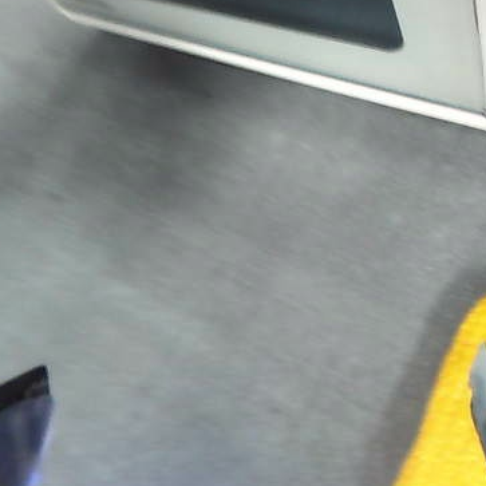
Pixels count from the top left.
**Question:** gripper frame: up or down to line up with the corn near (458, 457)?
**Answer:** Move the gripper down.

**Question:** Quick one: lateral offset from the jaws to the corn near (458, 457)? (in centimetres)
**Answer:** 7.8 cm right, more or less.

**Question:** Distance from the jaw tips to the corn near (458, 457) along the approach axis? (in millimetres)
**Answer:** Close to 85 mm.

